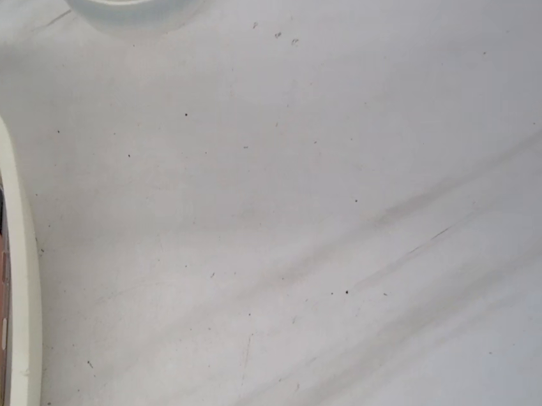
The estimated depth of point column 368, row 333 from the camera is 27.9 cm.
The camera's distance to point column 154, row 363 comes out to 25.2 cm.
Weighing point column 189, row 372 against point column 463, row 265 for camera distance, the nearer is point column 189, row 372.
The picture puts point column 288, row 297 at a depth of 27.9 cm.
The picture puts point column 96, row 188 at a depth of 28.5 cm.
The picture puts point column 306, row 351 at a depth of 26.9 cm.
